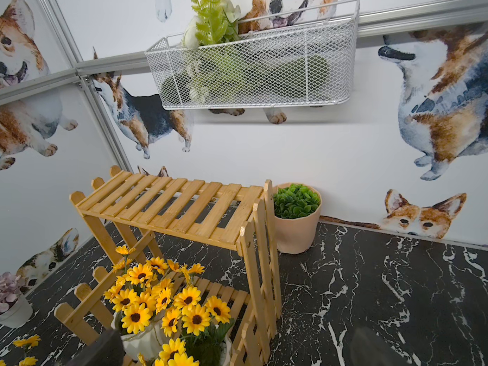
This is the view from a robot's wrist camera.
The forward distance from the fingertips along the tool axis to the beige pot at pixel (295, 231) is 15.0 inches.
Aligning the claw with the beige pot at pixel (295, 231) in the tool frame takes 4.9 inches to the right and 7.6 inches down.
